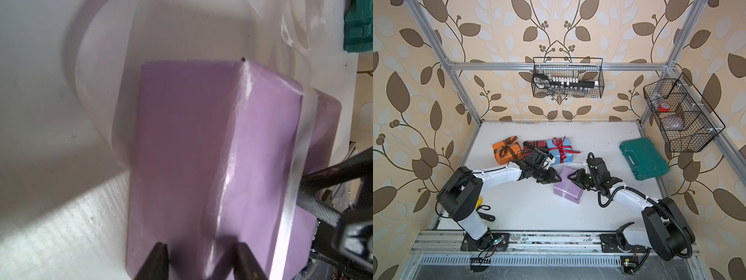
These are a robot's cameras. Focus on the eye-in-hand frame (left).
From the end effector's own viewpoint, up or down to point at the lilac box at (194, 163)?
Up
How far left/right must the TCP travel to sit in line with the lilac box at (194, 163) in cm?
Left 0.3 cm
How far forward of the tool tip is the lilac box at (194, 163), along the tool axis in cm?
1.1 cm
